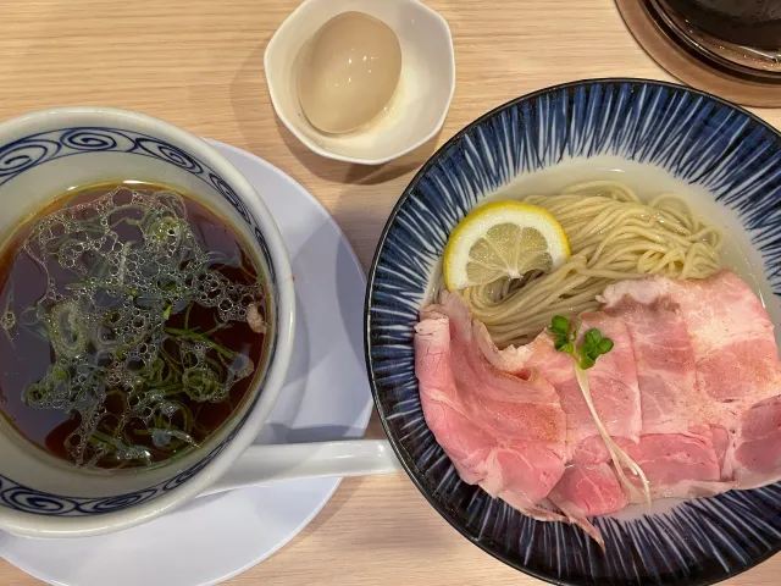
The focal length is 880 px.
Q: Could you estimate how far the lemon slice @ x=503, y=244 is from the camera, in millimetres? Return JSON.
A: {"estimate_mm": 377}
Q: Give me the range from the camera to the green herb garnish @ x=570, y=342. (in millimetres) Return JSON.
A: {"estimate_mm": 369}
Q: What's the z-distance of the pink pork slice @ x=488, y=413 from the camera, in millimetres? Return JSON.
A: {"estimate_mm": 370}
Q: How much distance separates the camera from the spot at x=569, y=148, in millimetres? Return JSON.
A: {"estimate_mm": 375}
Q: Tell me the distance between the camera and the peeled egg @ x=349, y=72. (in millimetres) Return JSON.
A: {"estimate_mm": 395}
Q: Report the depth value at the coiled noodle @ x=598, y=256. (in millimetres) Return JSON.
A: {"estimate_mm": 407}
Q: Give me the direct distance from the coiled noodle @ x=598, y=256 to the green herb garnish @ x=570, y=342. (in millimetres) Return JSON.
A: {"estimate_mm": 57}
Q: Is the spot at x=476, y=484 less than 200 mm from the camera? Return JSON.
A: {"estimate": false}
